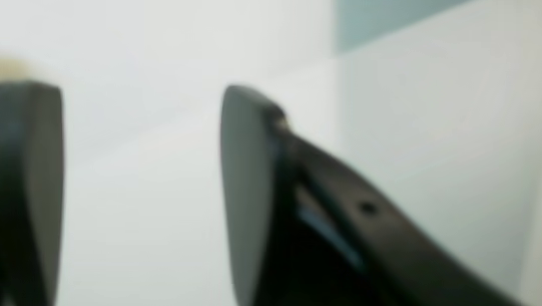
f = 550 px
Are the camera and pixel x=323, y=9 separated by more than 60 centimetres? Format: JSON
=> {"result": false}
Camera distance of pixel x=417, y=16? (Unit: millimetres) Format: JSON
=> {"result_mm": 301}
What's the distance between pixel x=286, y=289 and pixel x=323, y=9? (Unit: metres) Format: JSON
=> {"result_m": 0.208}
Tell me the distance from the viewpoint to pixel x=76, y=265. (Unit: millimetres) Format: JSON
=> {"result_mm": 207}
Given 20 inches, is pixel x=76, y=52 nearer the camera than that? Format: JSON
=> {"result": true}
